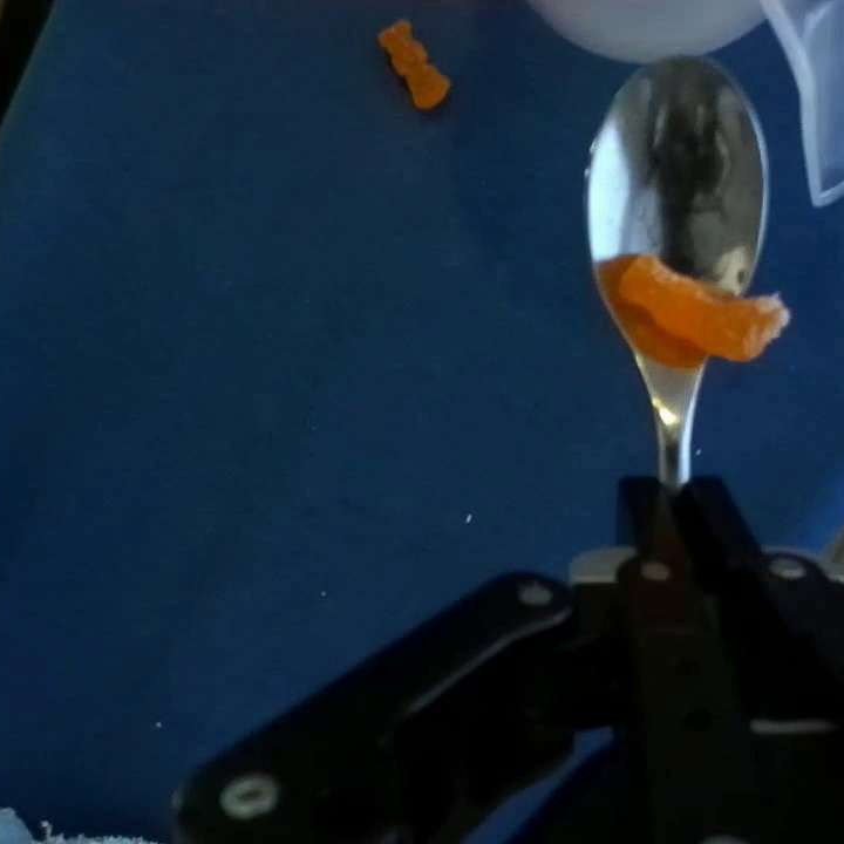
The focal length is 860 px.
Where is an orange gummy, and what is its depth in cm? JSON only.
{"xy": [727, 324], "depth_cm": 16.2}
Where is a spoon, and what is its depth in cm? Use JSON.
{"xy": [680, 150], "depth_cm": 16.5}
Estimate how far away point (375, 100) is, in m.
0.30
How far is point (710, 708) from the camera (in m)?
0.09
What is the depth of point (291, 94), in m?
0.30
